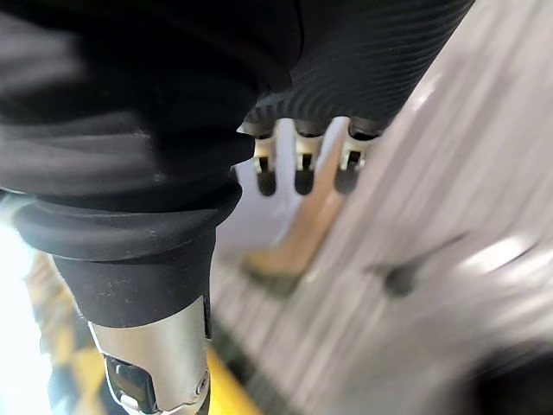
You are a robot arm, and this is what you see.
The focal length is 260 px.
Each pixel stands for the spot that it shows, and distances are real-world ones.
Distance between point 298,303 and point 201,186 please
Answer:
approximately 629 mm
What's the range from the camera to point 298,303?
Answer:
approximately 644 mm
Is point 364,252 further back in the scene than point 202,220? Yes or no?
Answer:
yes
